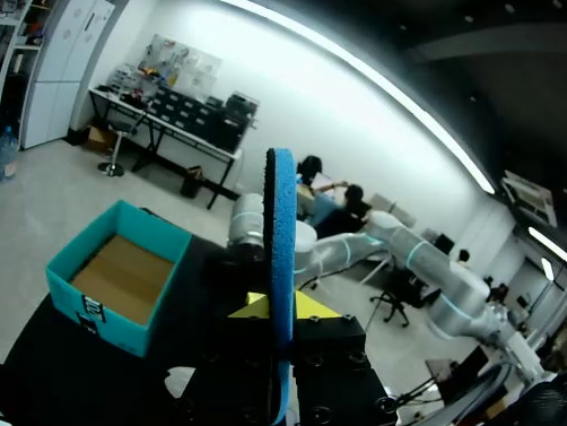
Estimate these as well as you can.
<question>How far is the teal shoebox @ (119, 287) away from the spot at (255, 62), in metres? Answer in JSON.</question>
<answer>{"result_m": 3.001}</answer>
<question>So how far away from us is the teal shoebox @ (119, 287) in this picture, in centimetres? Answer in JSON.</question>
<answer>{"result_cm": 55.8}</answer>
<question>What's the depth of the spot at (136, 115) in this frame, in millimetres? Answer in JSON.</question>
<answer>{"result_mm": 2747}</answer>
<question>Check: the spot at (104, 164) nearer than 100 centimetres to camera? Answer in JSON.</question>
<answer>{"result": false}</answer>
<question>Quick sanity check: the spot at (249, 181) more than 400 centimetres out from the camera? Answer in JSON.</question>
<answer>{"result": false}</answer>
